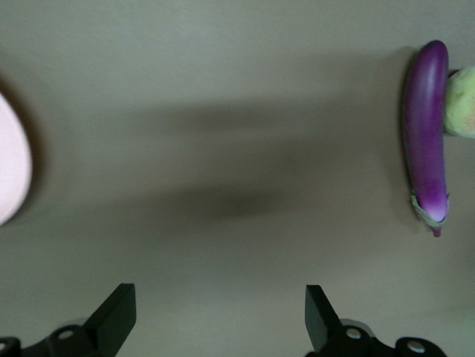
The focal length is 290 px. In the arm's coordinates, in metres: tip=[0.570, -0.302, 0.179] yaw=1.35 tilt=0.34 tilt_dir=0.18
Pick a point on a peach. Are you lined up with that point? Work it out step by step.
Peach: at (462, 100)
Where the gripper would land: (208, 175)
Error right in the image ≈ 0.262 m
Error up in the image ≈ 0.079 m
Image right, in the arm's axes = (cos(yaw), sin(yaw)) = (cos(1.35), sin(1.35)) = (0.219, 0.976)
Image up, in the arm's axes = (-sin(yaw), cos(yaw)) = (-0.976, 0.219)
Move = error right × image right + error up × image up = 0.262 × (0.219, 0.976) + 0.079 × (-0.976, 0.219) = (-0.020, 0.273) m
New position = tip + move = (0.570, -0.302) + (-0.020, 0.273) = (0.550, -0.029) m
Length of the move = √((-0.020)² + 0.273²) = 0.274 m
Lined up (within 0.02 m)? 0.274 ≥ 0.02, so no
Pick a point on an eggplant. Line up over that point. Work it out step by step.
Eggplant: at (427, 134)
Where the gripper would land: (208, 175)
Error right in the image ≈ 0.239 m
Error up in the image ≈ 0.044 m
Image right, in the arm's axes = (cos(yaw), sin(yaw)) = (cos(1.35), sin(1.35)) = (0.219, 0.976)
Image up, in the arm's axes = (-sin(yaw), cos(yaw)) = (-0.976, 0.219)
Move = error right × image right + error up × image up = 0.239 × (0.219, 0.976) + 0.044 × (-0.976, 0.219) = (0.009, 0.243) m
New position = tip + move = (0.570, -0.302) + (0.009, 0.243) = (0.579, -0.059) m
Length of the move = √(0.009² + 0.243²) = 0.243 m
Lined up to begin with (within 0.02 m)? 0.243 ≥ 0.02, so no
